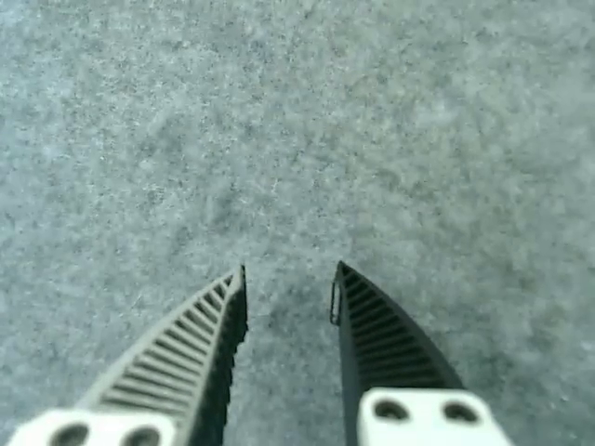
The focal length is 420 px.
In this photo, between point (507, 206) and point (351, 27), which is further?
point (351, 27)

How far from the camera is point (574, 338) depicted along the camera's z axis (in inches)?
5.57

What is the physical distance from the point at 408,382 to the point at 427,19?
0.15 m

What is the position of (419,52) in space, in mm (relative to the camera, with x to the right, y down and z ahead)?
(51, -71, 174)

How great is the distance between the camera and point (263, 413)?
0.14m

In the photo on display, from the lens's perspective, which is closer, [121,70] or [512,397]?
[512,397]

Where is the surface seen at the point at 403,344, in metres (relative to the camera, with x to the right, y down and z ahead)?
(0.024, 0.028, 0.096)

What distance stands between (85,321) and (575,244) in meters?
0.18

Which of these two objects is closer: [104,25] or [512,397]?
[512,397]

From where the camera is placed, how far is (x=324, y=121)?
167 millimetres

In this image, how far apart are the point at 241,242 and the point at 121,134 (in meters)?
0.07

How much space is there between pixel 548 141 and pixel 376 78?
7.1cm

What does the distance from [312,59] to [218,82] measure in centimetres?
4.0

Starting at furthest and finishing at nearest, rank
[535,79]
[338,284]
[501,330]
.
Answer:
[535,79] > [501,330] > [338,284]

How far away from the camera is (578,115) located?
164 millimetres

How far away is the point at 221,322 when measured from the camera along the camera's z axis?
0.338 feet

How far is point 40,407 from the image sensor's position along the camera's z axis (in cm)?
14.1

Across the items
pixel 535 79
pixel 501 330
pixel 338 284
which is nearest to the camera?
pixel 338 284

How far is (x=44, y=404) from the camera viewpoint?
0.464 feet

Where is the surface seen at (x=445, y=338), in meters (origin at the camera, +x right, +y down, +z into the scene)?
(0.051, 0.039, 0.143)

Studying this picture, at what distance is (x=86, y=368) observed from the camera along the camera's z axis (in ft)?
0.47

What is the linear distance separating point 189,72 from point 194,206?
5.9cm

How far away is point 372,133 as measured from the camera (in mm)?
165
